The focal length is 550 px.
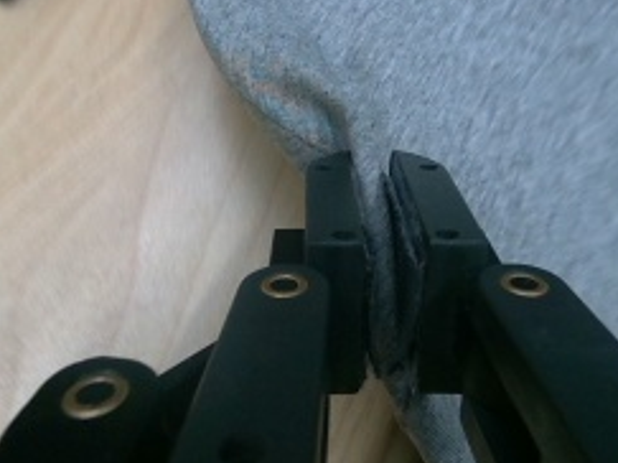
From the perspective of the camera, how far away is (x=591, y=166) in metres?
0.124

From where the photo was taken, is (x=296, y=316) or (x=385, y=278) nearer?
(x=296, y=316)

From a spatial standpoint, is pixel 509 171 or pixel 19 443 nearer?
pixel 19 443

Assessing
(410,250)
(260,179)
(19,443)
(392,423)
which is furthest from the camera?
(260,179)

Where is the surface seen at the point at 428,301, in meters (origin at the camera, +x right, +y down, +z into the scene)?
(0.018, 0.010, 0.082)

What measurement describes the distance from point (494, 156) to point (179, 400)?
89mm

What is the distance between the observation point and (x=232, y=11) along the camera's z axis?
0.124m

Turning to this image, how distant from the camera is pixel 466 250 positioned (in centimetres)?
8.0

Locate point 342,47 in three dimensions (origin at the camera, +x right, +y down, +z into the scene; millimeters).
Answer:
(8, -46, 135)

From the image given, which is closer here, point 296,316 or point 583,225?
point 296,316

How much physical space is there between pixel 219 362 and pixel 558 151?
0.098m

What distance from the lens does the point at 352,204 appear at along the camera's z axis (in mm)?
92

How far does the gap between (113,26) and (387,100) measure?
0.080 meters

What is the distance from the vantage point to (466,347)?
3.16 inches

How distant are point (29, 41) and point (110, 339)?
0.086 metres

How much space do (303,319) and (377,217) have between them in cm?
4.0

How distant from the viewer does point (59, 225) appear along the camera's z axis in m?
0.130

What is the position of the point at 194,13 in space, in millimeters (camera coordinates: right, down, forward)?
(-26, -49, 123)

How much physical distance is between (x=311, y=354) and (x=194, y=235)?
0.073m

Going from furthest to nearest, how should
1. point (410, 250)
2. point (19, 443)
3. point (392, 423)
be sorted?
point (392, 423), point (410, 250), point (19, 443)

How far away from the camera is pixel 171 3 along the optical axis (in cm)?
15.5

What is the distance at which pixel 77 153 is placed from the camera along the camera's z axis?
0.448 ft

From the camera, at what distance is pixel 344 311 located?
8.5 cm
